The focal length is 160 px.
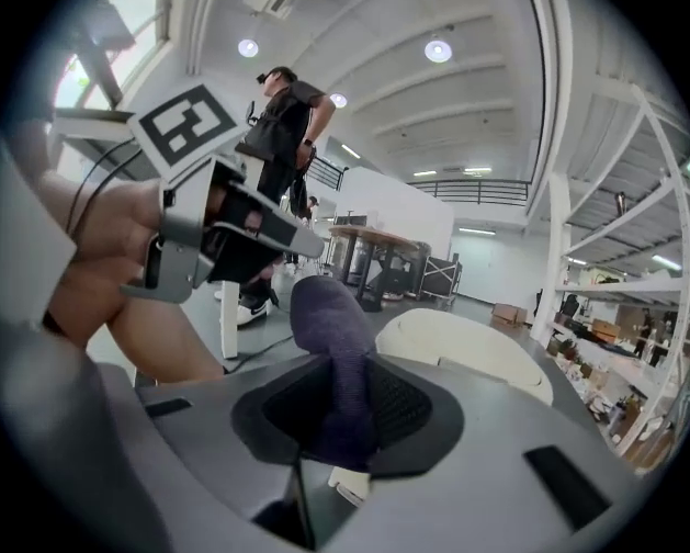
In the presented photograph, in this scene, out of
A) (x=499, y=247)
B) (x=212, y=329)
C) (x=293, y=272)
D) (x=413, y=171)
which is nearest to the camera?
(x=212, y=329)

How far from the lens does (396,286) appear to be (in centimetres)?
230.1

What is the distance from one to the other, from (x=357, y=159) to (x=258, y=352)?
8.13 metres

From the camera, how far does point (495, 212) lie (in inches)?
130.58

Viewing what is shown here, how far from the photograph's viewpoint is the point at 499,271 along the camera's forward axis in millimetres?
3917

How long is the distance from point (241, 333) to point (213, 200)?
0.82m

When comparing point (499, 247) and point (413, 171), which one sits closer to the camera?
point (499, 247)

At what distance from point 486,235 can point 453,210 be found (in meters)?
2.53

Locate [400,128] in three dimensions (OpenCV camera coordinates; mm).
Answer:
(2124, -5606, 4805)

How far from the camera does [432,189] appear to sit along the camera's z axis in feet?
16.02

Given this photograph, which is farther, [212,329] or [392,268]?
[392,268]

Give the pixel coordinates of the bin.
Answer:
(466, 343)

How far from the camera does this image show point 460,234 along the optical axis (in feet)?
15.89

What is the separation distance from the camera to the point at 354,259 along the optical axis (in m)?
2.81

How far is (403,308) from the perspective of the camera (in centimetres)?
199.9

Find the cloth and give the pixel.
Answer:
(329, 326)

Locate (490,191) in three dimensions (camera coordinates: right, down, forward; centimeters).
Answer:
(417.9, -241.1, 346.1)

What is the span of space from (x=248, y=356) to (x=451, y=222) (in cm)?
386.1

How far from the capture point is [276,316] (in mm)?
1031
